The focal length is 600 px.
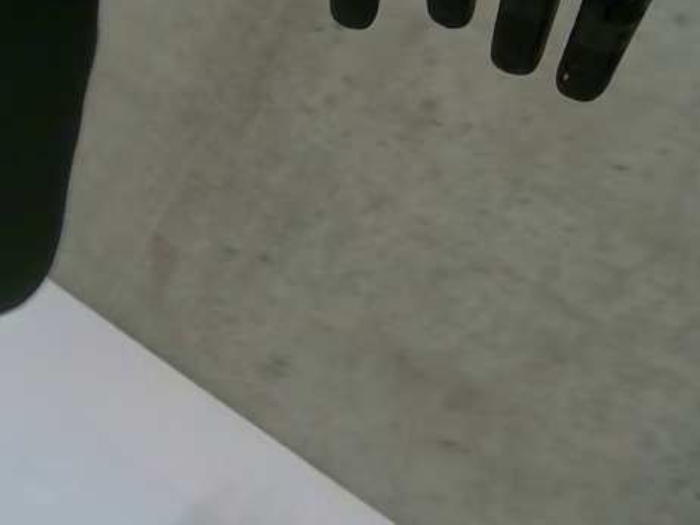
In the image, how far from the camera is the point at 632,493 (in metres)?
0.62

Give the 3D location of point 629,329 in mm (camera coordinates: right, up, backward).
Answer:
(280, -66, -609)

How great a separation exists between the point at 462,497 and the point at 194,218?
42.4 centimetres

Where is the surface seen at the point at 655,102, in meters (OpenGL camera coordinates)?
(0.299, 0.158, -0.582)

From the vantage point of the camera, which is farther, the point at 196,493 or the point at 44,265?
the point at 196,493

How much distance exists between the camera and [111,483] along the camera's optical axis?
49.5 cm

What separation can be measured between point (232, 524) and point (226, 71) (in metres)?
0.46

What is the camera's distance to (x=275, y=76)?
0.64 m

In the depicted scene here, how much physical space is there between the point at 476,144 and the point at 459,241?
4.00 inches

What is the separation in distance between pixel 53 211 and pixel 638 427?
58.2cm

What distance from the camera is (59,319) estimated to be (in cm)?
65.1

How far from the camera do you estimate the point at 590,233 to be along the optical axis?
605 mm

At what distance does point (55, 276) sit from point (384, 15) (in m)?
0.49

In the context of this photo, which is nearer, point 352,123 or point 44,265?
point 44,265

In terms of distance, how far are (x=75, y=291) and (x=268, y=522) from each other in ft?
1.18

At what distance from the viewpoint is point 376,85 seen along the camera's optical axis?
62.4 centimetres

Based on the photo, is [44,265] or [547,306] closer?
[44,265]

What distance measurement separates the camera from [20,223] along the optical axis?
0.915 feet

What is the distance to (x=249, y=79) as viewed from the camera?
0.65 m

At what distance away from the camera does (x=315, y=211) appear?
0.65 metres

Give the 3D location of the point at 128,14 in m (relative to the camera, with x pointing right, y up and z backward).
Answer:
(-0.255, 0.285, -0.662)
